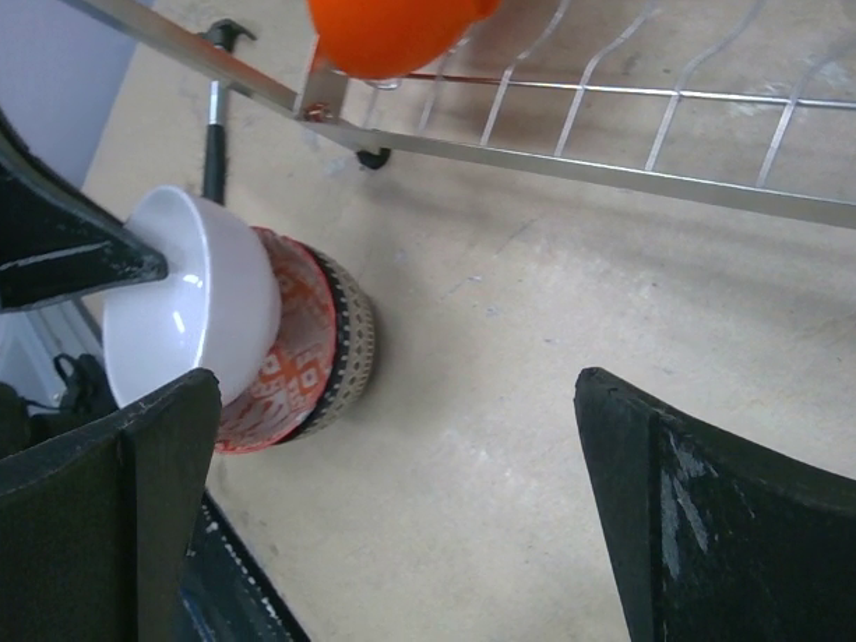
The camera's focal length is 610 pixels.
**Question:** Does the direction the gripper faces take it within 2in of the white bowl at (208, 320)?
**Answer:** No

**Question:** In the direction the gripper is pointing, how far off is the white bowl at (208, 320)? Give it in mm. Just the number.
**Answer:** 68

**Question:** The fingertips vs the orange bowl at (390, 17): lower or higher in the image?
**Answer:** Lower

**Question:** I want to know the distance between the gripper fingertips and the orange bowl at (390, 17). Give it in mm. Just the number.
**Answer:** 160

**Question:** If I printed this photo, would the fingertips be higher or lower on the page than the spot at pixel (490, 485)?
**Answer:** Higher

